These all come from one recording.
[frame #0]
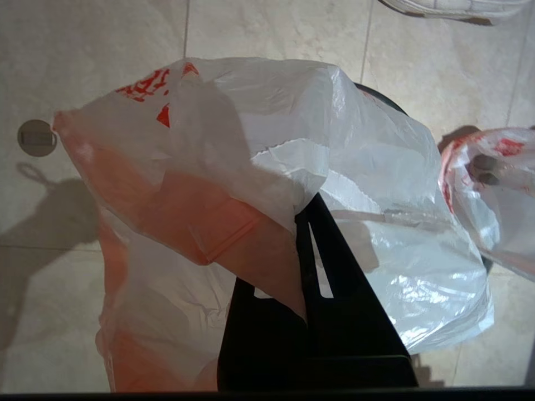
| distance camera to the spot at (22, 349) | 61.3 cm |
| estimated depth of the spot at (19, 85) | 54.0 cm |
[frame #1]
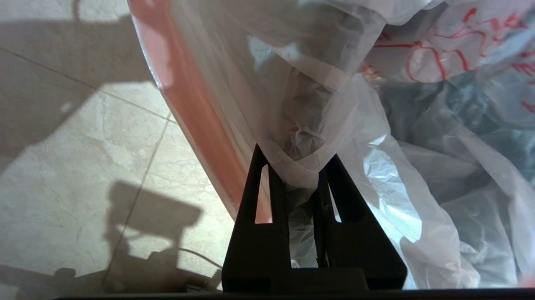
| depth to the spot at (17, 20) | 32.7 cm |
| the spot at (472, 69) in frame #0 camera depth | 67.7 cm |
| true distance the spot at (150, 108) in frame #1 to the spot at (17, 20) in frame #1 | 17.5 cm |
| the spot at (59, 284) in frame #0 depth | 60.6 cm |
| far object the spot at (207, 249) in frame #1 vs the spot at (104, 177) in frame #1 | the spot at (207, 249) in frame #1 |
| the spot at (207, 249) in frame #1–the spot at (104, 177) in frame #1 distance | 22.8 cm |
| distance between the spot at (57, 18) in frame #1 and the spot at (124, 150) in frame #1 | 18.7 cm |
